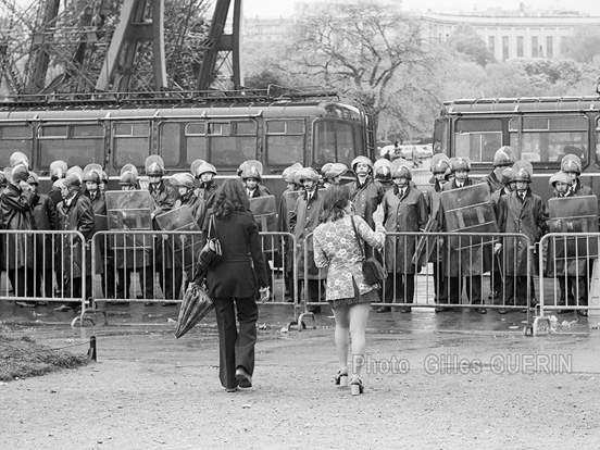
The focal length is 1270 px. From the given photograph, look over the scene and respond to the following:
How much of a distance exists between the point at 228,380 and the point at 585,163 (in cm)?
1530

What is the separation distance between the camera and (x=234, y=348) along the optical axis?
35.8 feet

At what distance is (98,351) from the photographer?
44.2ft

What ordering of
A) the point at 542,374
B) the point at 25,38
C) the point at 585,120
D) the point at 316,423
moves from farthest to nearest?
the point at 25,38, the point at 585,120, the point at 542,374, the point at 316,423

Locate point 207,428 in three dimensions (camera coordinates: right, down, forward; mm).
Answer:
(-670, 1469, 9153)

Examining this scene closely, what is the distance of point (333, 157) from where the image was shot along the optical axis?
84.1 ft

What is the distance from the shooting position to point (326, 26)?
6526cm

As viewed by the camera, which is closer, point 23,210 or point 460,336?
point 460,336

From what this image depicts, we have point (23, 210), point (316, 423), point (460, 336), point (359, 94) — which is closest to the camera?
point (316, 423)

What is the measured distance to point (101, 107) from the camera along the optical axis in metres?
27.5

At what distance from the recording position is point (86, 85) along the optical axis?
44147mm

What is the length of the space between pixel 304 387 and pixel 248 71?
58822 millimetres

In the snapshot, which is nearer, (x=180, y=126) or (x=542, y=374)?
(x=542, y=374)

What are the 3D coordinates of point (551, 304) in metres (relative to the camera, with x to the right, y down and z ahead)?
(3.32, 1.05, 16.77)

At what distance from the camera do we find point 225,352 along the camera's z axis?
1085 cm

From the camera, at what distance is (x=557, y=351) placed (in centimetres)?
1294

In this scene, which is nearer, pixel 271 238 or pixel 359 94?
pixel 271 238

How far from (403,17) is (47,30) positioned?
26516 mm

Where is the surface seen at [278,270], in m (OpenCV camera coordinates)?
(-0.30, 0.63, 17.70)

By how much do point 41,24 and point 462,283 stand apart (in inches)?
1254

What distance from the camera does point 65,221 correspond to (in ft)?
58.6

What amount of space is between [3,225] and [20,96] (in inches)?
395

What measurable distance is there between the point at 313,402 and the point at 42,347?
390 cm
